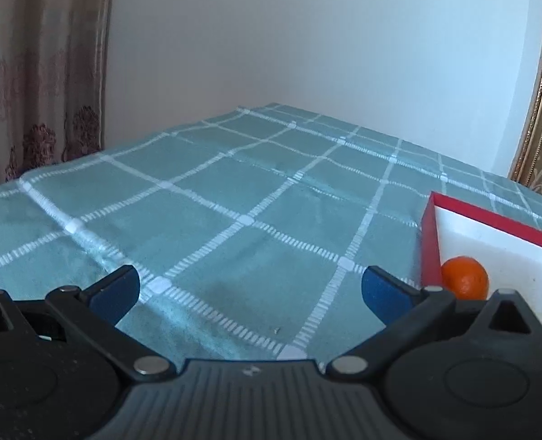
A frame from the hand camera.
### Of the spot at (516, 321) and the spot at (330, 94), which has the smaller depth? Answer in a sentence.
Between the spot at (516, 321) and the spot at (330, 94), the lens is nearest to the spot at (516, 321).

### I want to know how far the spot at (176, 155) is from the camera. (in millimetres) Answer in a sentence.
In this image, the depth of the spot at (176, 155) is roughly 365 mm.

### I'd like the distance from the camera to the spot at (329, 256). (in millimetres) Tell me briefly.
The spot at (329, 256) sits 258 mm from the camera.

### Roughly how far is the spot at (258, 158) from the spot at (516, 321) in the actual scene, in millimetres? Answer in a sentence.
Taking depth into account, the spot at (258, 158) and the spot at (516, 321) are 351 mm apart.

